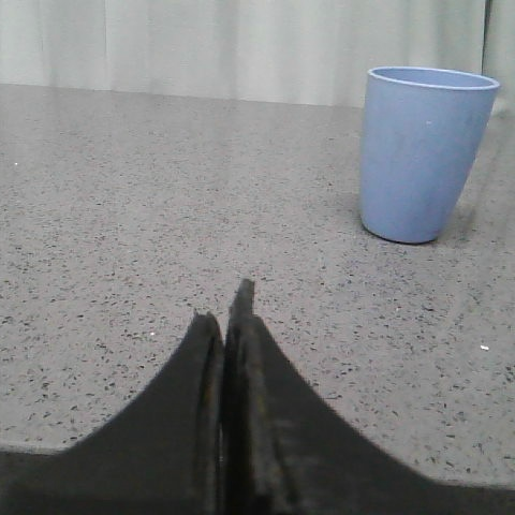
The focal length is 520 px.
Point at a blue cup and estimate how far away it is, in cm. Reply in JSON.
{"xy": [426, 120], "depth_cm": 30.8}
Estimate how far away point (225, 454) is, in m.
0.10
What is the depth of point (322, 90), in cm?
75.9
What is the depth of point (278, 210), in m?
0.40
